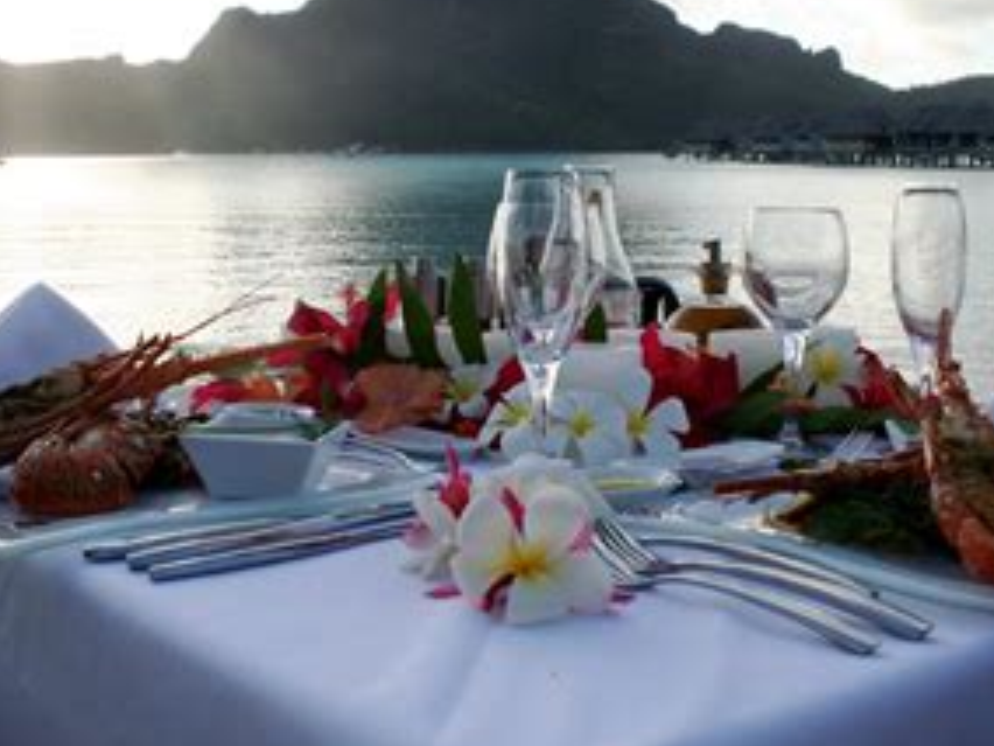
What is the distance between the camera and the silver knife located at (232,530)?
approximately 1.29m
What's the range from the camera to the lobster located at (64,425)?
approximately 1.43m
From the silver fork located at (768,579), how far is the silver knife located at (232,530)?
approximately 0.31m
